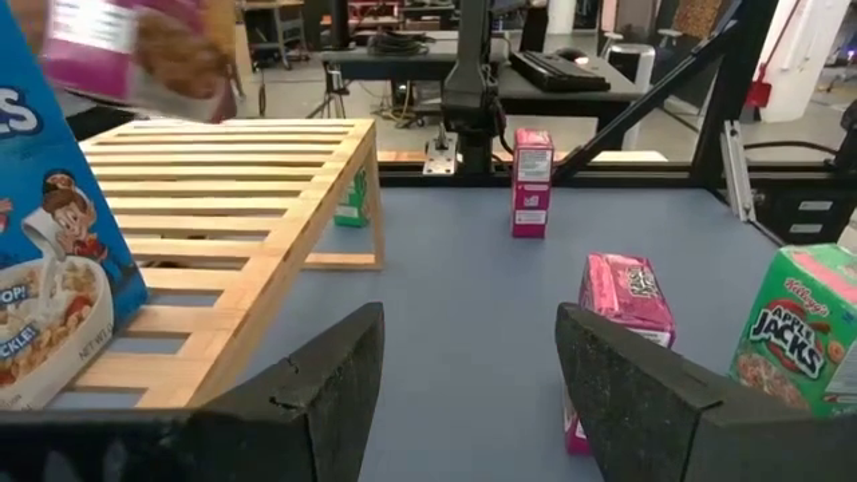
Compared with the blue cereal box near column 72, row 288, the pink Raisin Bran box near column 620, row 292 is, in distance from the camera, farther.
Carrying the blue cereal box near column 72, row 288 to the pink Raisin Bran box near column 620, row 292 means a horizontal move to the right in the frame.
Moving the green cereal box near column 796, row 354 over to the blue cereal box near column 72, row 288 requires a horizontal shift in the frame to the left.
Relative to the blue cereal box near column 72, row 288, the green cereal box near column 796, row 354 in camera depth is farther.
